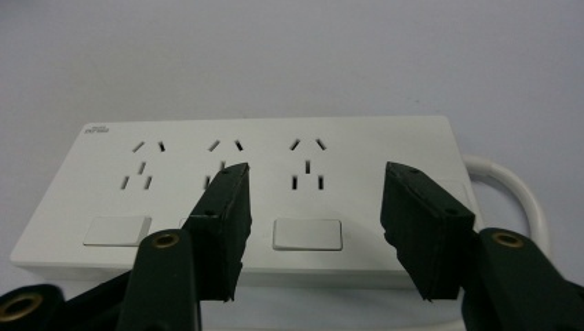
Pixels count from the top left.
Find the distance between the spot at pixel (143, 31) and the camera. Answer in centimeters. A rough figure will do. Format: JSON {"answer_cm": 28}
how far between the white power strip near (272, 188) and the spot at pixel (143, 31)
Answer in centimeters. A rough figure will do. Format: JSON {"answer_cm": 23}
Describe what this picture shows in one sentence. A white power strip with several sockets and rocker switches lies on a plain pale surface, seen between the two dark jaws of a gripper.
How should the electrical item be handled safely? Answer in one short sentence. Hold it by its plastic casing, keep anything metal out of the sockets, and avoid pulling on the cord.
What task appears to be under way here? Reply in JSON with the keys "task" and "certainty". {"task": "positioning the gripper over a power strip, perhaps to press a switch or use a socket", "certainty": "low"}
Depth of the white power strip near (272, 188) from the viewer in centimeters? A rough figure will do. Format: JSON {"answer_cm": 14}
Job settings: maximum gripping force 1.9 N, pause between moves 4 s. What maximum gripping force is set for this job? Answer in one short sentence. The maximum gripping force is set to 1.9 N.
